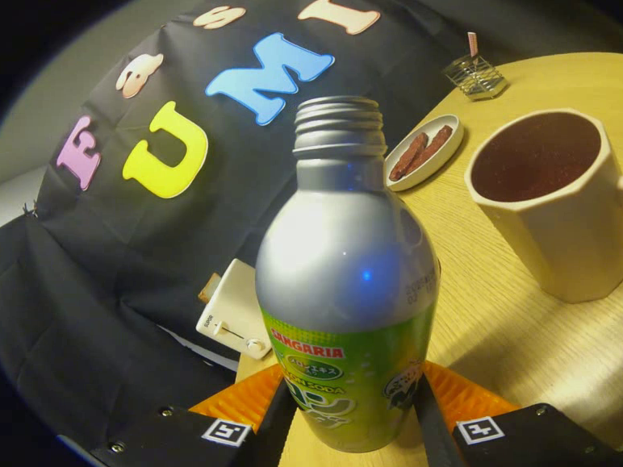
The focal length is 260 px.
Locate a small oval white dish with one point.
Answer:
[425,152]

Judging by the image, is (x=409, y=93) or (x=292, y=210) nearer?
(x=292, y=210)

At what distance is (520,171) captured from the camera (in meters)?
0.127

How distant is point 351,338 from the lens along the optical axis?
0.072 metres

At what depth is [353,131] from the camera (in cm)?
7.7

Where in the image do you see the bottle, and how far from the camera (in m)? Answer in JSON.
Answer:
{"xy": [348, 281], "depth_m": 0.071}

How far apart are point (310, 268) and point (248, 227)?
2.368ft

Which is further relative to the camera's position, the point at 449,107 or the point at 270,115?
the point at 270,115

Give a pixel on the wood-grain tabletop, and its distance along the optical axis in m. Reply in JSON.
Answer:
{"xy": [558, 345], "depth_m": 0.103}

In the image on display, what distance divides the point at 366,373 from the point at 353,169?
0.078 meters

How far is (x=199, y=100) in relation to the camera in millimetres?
674

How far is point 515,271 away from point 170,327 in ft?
3.461

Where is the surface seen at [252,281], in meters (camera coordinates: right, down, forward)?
(-0.122, 0.109, 0.519)

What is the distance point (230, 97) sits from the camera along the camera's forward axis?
0.672m

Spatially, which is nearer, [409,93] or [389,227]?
[389,227]

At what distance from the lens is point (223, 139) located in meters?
0.705

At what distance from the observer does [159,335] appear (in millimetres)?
781

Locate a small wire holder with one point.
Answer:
(474, 77)

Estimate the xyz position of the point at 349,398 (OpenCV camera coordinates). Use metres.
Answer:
(0.012, 0.073, 0.083)

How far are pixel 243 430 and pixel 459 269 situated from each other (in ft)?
0.802

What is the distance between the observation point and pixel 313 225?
3.08 inches

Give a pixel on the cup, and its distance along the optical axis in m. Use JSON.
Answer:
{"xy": [549, 208], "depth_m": 0.070}
